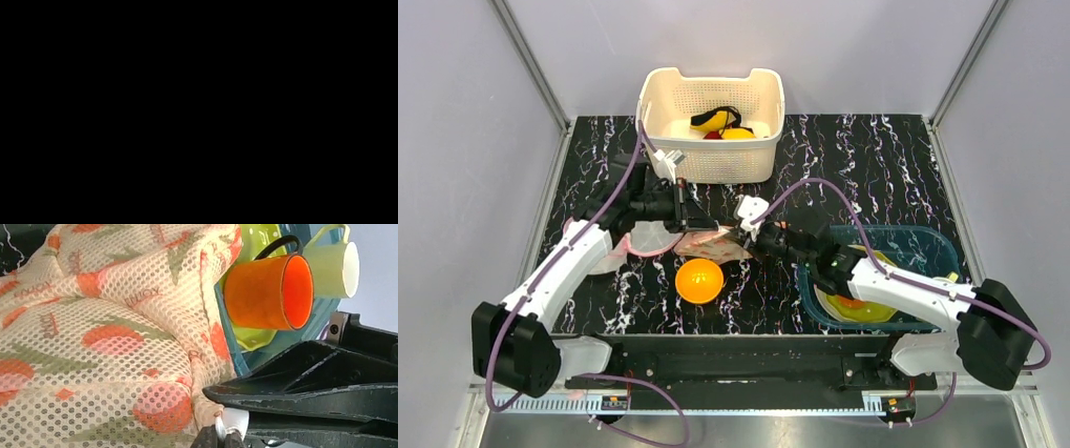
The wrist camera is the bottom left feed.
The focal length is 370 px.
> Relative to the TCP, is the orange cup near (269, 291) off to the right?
yes
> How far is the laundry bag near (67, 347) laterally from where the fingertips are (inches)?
left: 2.6 in
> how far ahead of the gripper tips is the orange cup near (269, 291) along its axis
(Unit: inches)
10.7 in
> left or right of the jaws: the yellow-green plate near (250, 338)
right
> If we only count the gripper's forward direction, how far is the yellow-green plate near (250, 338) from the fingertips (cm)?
29.9 cm
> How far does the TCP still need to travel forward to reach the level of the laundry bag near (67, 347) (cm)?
3.0 cm
